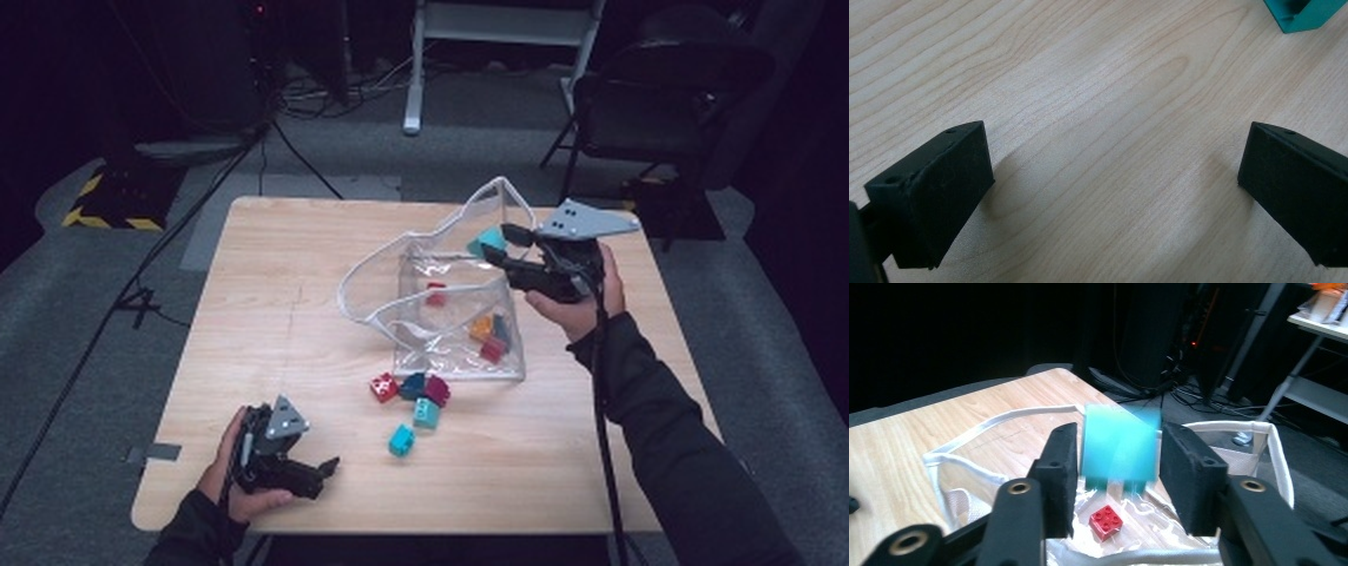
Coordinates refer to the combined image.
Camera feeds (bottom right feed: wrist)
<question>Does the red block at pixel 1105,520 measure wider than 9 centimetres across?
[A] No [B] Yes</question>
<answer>[A] No</answer>
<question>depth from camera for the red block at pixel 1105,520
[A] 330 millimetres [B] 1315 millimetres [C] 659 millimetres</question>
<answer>[A] 330 millimetres</answer>
